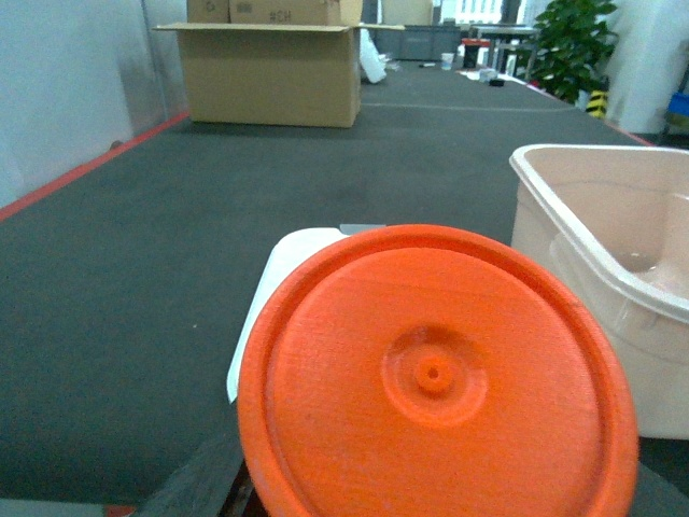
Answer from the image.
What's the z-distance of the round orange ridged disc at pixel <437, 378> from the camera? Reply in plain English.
About 0.067 m.
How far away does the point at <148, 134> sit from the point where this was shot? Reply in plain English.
About 1.138 m from the camera.
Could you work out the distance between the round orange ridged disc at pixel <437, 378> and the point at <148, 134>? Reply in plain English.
I get 1.263 m.
